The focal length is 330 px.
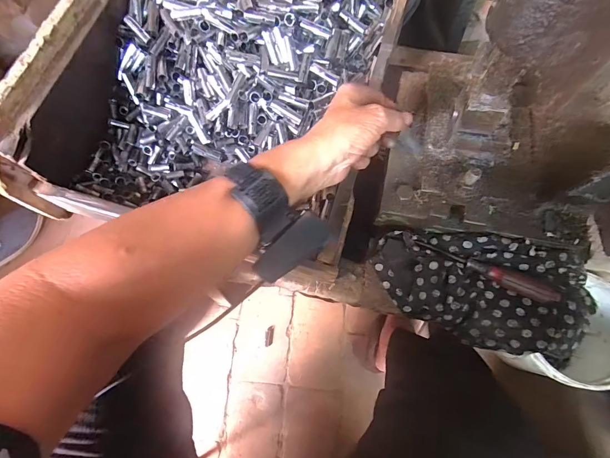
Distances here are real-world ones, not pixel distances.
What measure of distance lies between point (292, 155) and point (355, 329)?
55.0 centimetres

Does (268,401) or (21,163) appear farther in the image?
(268,401)

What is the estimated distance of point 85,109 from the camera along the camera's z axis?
1.274ft

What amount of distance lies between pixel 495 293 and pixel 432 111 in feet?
0.717

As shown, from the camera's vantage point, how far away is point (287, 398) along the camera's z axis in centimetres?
68.3

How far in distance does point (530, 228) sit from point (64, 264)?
42.4 centimetres

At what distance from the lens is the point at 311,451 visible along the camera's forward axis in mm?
651

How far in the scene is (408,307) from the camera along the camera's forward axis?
0.369 meters

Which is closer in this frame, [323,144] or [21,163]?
[323,144]

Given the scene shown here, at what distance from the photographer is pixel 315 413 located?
673 mm

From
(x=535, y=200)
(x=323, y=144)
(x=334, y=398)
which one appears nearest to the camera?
(x=323, y=144)

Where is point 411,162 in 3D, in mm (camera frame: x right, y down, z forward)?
(126, -78, 385)

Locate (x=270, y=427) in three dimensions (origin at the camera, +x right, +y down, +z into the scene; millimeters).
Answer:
(-71, 405, 667)

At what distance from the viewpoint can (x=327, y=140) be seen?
0.911 feet

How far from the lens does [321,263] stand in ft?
1.155

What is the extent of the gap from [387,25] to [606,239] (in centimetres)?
50.0

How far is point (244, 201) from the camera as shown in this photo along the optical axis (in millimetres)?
249

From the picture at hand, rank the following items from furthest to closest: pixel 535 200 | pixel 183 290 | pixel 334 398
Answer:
pixel 334 398
pixel 535 200
pixel 183 290

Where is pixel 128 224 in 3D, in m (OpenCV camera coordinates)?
(-0.119, -0.003, 0.219)

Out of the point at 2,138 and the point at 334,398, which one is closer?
the point at 2,138

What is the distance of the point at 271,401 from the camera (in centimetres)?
68.3

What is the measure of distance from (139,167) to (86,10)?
0.579 ft

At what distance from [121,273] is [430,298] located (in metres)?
0.302
